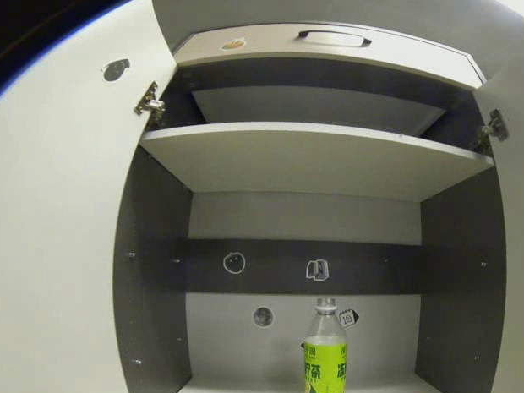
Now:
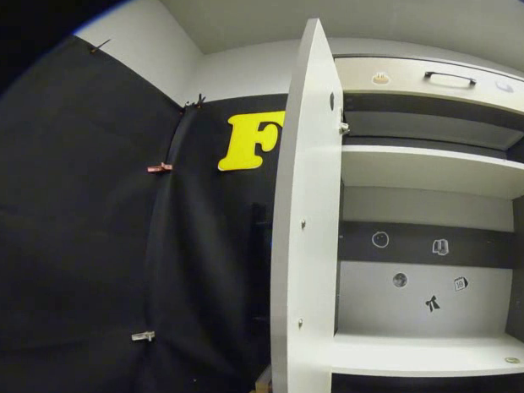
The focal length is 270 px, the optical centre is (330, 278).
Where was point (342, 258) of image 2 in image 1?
[180, 285]
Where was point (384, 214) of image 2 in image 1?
[241, 228]
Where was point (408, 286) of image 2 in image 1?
[275, 325]
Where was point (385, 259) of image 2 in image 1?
[242, 289]
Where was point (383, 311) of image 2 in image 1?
[242, 358]
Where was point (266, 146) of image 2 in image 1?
hidden
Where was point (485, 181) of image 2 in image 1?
[381, 173]
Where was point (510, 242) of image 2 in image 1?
[417, 259]
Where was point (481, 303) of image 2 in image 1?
[377, 343]
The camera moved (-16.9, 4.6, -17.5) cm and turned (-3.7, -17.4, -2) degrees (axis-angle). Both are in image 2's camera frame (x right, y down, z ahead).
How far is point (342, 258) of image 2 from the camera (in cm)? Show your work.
Match in image 1: (180, 285)
Lens distortion: too large to triangulate
Depth ≈ 74.3 cm
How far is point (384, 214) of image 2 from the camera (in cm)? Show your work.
Match in image 1: (241, 228)
Lens distortion: too large to triangulate
Depth ≈ 72.1 cm
